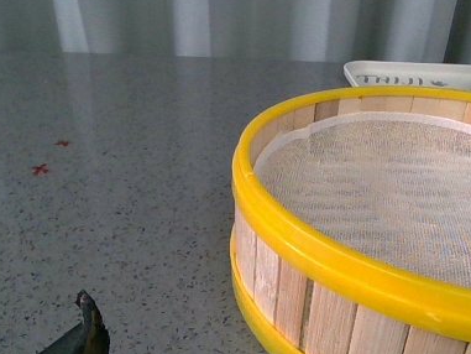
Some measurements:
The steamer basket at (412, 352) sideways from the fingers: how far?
right: 39 mm
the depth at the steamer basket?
about 160 mm
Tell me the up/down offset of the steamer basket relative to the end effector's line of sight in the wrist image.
down: 45 mm
